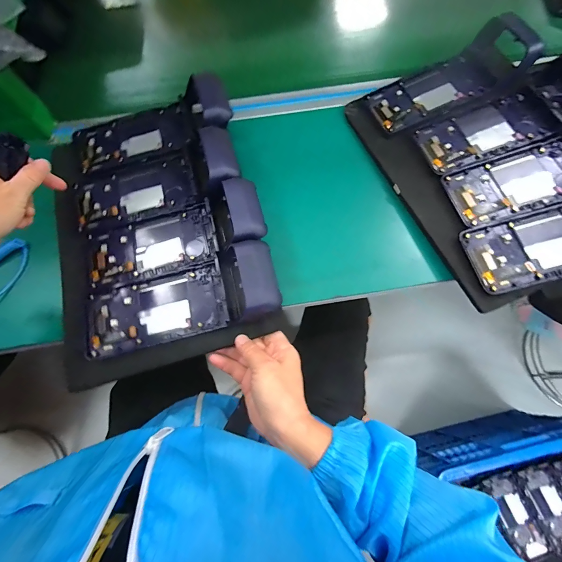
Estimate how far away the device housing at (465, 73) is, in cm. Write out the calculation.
Edge pixels: (382, 128), (536, 33)
True size ≈ 25.0 cm
Size in the image = √((536 − 382)² + (128 − 33)²) = 181 px
Focal length ≈ 310 px
Depth = focal length × true size / size in the image = 310 × 25.0 / 181 = 42.8 cm
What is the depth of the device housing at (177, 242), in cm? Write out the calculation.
Edge pixels: (88, 276), (259, 204)
True size ≈ 22.6 cm
Size in the image = √((259 − 88)² + (276 − 204)²) = 186 px
Depth = focal length × true size / size in the image = 310 × 22.6 / 186 = 37.7 cm
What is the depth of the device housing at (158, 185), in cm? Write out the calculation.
Edge pixels: (79, 223), (233, 150)
True size ≈ 21.6 cm
Size in the image = √((233 − 79)² + (223 − 150)²) = 170 px
Depth = focal length × true size / size in the image = 310 × 21.6 / 170 = 39.4 cm
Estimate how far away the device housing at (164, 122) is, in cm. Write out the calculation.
Edge pixels: (79, 160), (226, 94)
True size ≈ 21.9 cm
Size in the image = √((226 − 79)² + (160 − 94)²) = 161 px
Depth = focal length × true size / size in the image = 310 × 21.9 / 161 = 42.2 cm
